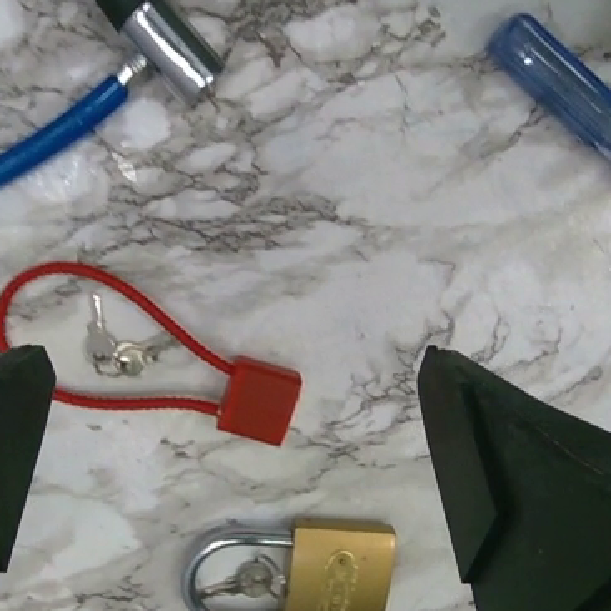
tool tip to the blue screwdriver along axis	6.5 inches.
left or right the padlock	Right.
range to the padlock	12.3 inches.
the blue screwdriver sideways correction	Right 5.1 inches.
